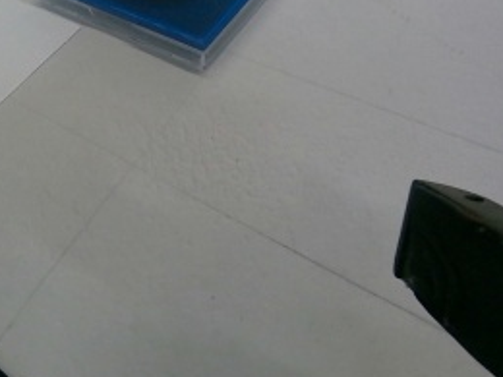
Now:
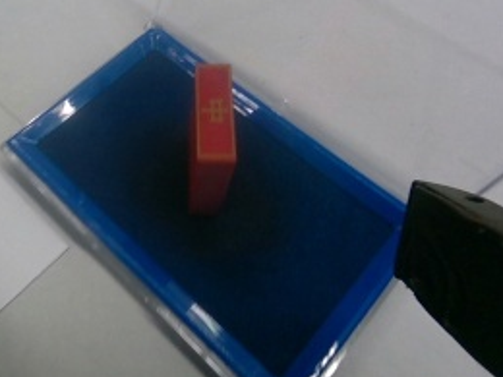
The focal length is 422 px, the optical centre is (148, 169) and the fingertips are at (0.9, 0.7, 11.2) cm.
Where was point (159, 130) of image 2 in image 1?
out of view
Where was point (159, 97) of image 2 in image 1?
out of view
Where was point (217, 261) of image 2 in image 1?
[162, 3]
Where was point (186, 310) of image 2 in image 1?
[148, 24]
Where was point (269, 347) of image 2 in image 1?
[193, 27]
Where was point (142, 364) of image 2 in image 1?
[124, 62]
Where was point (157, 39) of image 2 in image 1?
out of view
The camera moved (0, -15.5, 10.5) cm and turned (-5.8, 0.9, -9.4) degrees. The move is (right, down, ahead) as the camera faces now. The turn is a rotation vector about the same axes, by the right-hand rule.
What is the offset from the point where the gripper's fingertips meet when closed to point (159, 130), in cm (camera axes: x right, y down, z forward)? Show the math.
Same point in image 1: out of view, so can't triangulate
Depth by eye ≈ 16.3 cm
Right of the camera = (x - centre x) · depth / focal length = (159 - 148) · 16.3 / 422 = 0.4 cm
Down from the camera = (y - centre y) · depth / focal length = (130 - 169) · 16.3 / 422 = -1.5 cm
Offset = (right, down, depth) - fingertips = (0.4, -1.5, 16.3) - (0.9, 0.7, 11.2) = (-0.5, -2.2, 5.1) cm
Would closing now pinch that exact spot? no
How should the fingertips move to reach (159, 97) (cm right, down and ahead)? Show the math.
Same point in image 1: out of view, so can't triangulate
Depth by eye ≈ 17.0 cm
Right of the camera = (x - centre x) · depth / focal length = (159 - 148) · 17.0 / 422 = 0.4 cm
Down from the camera = (y - centre y) · depth / focal length = (97 - 169) · 17.0 / 422 = -2.9 cm
Offset = (right, down, depth) - fingertips = (0.4, -2.9, 17.0) - (0.9, 0.7, 11.2) = (-0.5, -3.6, 5.8) cm
Would closing now pinch that exact spot? no
